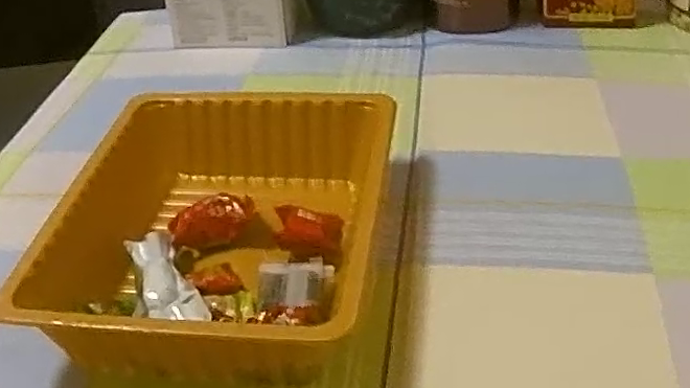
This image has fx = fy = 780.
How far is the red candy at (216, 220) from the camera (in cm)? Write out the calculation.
True span ≈ 6.2 cm
Endpoints: (169, 232), (255, 211)
Apparent span = √((255 - 169)² + (232 - 211)²) = 89 px
Depth = focal length · true span / apparent span = 780 · 6.2 / 89 = 54.3 cm
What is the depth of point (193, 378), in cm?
47.0
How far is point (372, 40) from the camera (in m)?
0.833
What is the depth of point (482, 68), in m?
0.752
